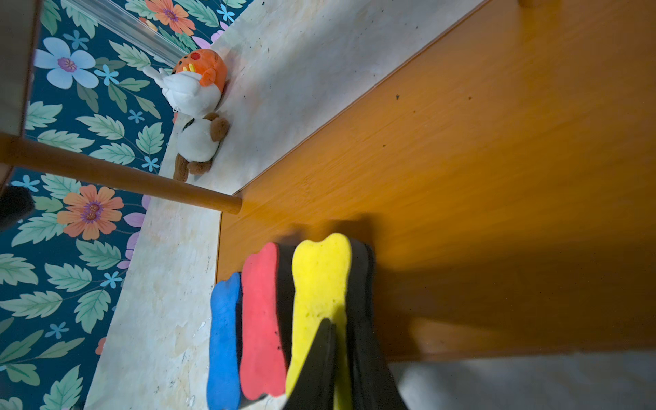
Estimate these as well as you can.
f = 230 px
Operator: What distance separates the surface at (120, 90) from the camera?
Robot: 52.6 cm
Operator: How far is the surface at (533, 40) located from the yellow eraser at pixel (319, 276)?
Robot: 13.2 cm
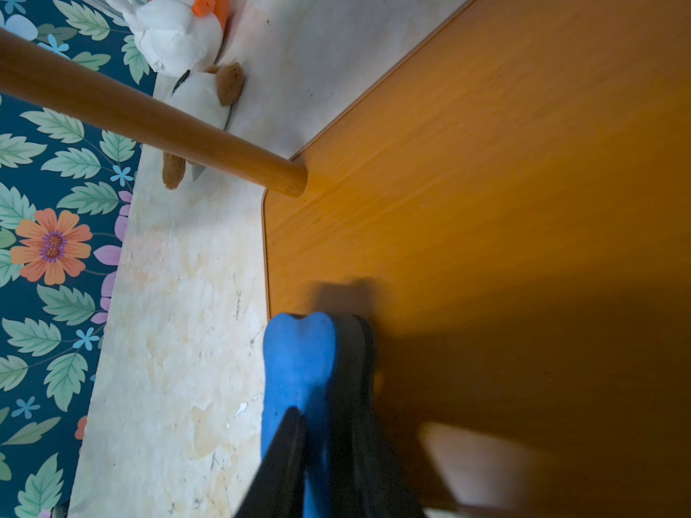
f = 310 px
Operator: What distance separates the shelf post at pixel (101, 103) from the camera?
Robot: 8.9 cm
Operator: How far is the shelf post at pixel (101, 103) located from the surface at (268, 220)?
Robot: 8.8 cm
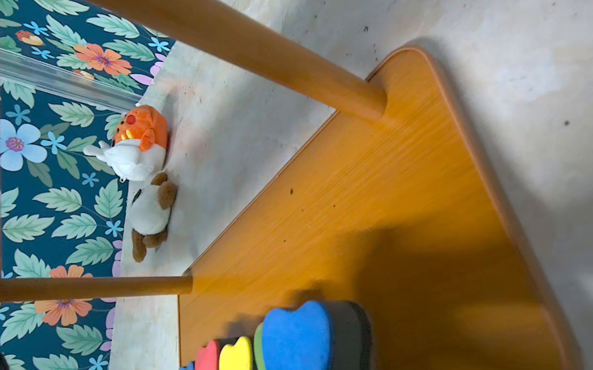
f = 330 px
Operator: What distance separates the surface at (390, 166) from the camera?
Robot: 14.0 cm
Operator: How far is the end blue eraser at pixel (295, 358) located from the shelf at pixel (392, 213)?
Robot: 6.6 cm
